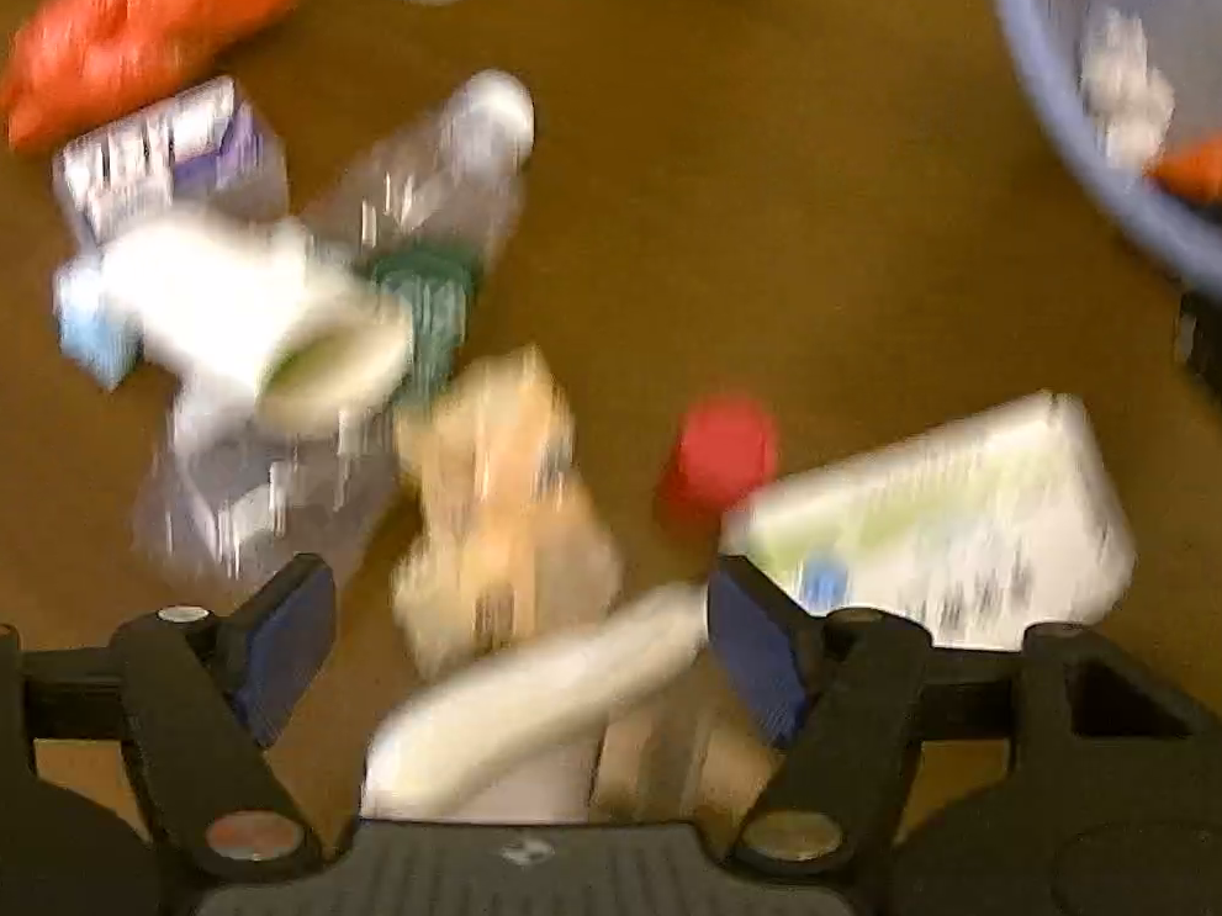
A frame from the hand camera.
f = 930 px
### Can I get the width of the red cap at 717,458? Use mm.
30 millimetres

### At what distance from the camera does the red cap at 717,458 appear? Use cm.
26.8 centimetres

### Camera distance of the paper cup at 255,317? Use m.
0.219 metres

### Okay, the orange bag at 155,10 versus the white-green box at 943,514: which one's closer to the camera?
the white-green box

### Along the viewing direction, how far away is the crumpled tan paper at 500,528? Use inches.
9.4 inches

